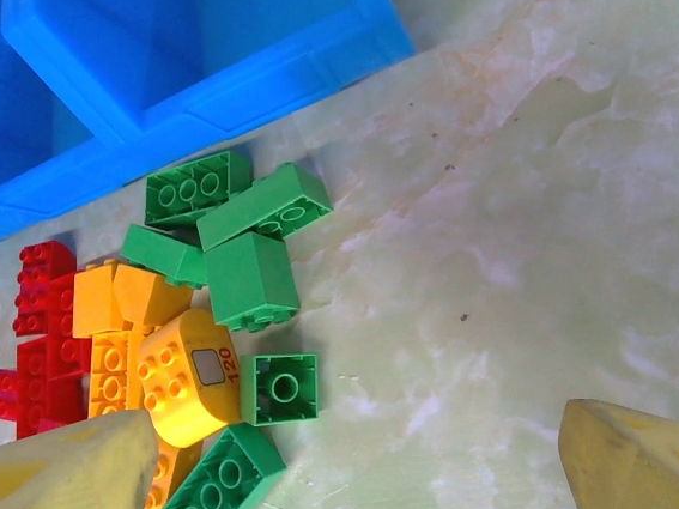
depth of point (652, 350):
17.6cm.
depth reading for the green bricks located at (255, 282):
22.4cm.
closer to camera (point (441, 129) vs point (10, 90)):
Point (441, 129).
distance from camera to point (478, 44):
22.7cm.
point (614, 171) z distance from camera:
19.2cm.
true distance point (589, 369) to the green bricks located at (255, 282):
14.9cm.
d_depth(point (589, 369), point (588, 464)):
10.1cm.
